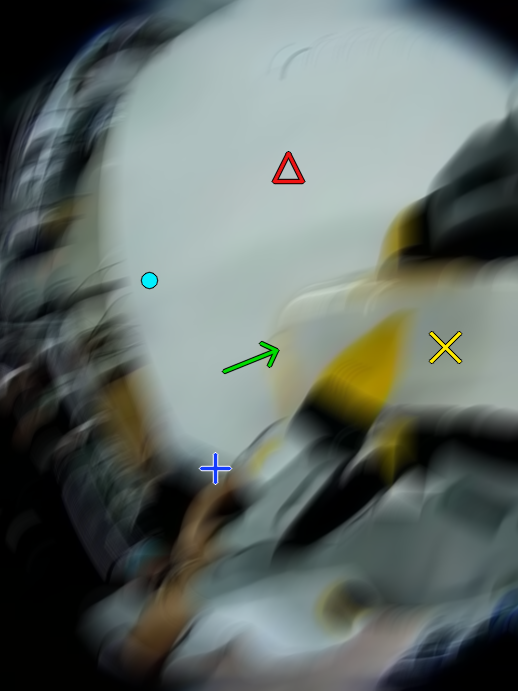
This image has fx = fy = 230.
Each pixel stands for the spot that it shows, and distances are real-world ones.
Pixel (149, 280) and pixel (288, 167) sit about 0.275 m from each other.
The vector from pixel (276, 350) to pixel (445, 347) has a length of 0.165 m.
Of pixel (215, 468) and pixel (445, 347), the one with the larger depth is pixel (215, 468).
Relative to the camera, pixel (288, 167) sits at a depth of 0.167 m.
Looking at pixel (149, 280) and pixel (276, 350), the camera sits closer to pixel (276, 350).
